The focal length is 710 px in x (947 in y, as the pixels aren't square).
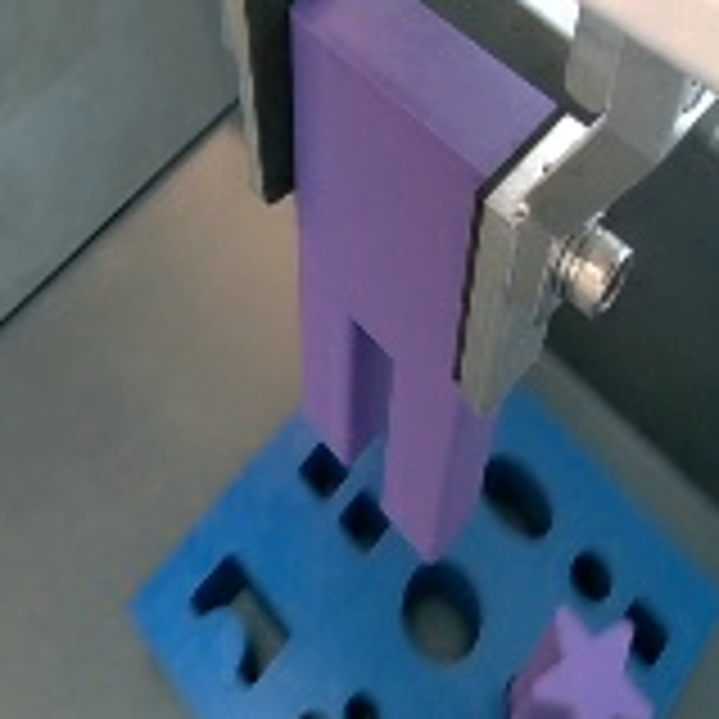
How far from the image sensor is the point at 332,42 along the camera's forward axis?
134 mm

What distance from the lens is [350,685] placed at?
35.6 cm

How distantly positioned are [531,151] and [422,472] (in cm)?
7.1

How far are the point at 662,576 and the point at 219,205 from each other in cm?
36.4

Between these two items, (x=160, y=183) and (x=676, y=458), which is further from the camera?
(x=160, y=183)

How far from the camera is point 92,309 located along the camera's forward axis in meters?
0.509

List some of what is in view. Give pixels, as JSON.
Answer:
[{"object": "board", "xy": [264, 653]}]

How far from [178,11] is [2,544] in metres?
0.326

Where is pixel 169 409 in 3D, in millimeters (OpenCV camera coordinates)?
(-129, 26, 477)

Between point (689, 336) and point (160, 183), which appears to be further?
point (160, 183)

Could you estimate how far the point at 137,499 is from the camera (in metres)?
0.451

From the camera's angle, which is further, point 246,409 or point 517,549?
point 246,409

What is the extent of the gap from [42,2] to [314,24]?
17.91 inches

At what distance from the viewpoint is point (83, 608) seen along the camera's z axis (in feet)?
1.390

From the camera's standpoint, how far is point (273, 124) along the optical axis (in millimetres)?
152

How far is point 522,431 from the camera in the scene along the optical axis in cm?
41.1

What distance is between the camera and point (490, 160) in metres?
0.117

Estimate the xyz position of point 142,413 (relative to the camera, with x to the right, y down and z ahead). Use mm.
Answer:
(-147, 28, 475)
